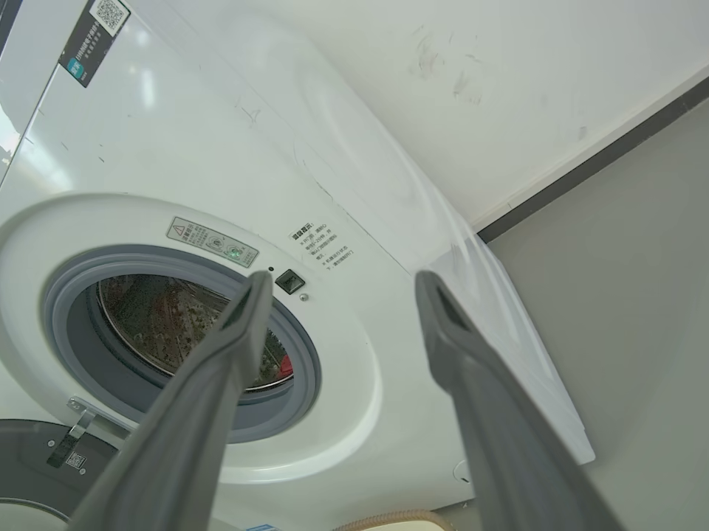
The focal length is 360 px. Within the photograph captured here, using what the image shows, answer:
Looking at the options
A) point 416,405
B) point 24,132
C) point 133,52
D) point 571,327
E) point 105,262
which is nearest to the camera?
point 133,52

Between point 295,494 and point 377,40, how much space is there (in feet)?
2.83

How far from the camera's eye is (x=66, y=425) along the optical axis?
1.681ft

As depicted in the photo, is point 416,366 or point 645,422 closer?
point 416,366

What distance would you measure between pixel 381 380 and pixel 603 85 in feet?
2.57

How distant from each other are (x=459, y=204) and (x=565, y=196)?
0.812 feet

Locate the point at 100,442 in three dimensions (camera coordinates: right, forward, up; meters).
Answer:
(-0.373, 0.514, -0.261)

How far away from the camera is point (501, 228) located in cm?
96.3

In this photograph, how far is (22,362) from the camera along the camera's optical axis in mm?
462

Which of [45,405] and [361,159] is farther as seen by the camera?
[45,405]

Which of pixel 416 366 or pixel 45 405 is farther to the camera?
pixel 45 405

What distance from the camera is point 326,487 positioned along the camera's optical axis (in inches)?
22.16

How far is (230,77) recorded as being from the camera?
267 mm

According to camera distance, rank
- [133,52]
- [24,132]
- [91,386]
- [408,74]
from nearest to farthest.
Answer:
[133,52], [24,132], [91,386], [408,74]

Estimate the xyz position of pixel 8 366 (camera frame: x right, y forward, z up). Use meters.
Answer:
(-0.455, 0.448, -0.134)

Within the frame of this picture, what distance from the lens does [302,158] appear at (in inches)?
11.21

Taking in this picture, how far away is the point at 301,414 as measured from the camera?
48.4 centimetres

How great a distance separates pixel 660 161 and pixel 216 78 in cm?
88.9

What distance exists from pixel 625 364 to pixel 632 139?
53.4cm

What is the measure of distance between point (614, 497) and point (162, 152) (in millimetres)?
642

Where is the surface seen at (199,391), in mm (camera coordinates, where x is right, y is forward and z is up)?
(-31, 72, -25)

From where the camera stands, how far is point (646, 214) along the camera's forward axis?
27.65 inches

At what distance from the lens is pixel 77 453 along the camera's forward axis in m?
0.48
